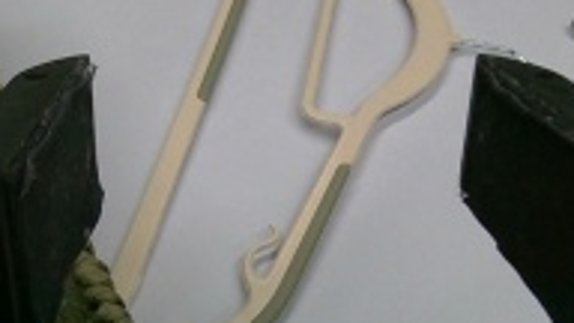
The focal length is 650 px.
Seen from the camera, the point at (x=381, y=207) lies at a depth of 0.29 m.
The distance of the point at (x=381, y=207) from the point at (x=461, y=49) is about 0.12 m.
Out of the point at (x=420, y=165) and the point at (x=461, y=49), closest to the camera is the point at (x=420, y=165).
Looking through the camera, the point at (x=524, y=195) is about 0.09 m away.
